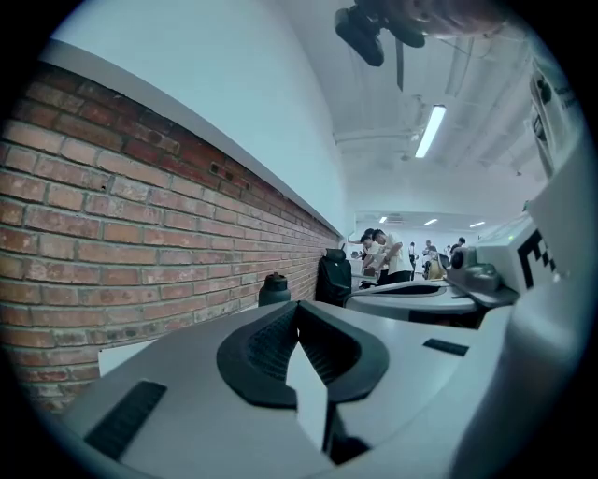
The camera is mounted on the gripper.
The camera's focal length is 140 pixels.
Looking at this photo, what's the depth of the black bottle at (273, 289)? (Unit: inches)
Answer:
21.2
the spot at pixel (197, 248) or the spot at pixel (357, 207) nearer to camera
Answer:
spot at pixel (197, 248)
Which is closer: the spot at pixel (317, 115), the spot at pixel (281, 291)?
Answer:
spot at pixel (281, 291)
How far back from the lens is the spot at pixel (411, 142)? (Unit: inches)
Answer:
70.3
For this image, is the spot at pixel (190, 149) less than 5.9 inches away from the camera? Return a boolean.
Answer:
false
